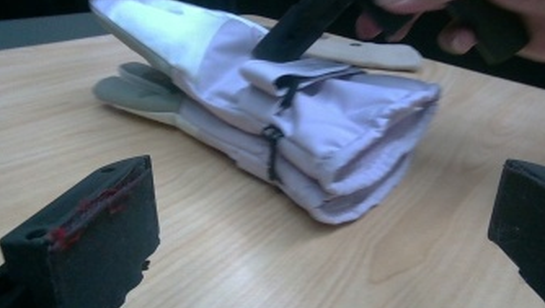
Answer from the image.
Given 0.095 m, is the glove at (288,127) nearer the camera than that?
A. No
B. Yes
A.
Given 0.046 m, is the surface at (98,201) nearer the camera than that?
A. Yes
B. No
B.
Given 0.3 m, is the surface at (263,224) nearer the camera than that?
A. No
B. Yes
B.
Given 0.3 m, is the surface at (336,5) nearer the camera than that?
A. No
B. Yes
B.
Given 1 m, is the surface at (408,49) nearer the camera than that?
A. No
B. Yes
B.
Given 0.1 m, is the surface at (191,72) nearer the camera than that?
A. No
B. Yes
A.
